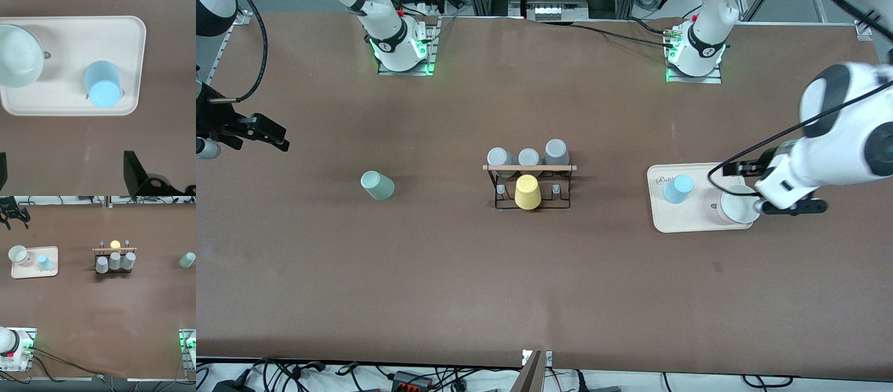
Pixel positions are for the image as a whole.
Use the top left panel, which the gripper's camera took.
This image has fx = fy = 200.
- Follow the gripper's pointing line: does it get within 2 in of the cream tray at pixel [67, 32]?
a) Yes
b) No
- b
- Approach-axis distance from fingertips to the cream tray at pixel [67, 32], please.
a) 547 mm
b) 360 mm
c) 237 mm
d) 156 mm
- c
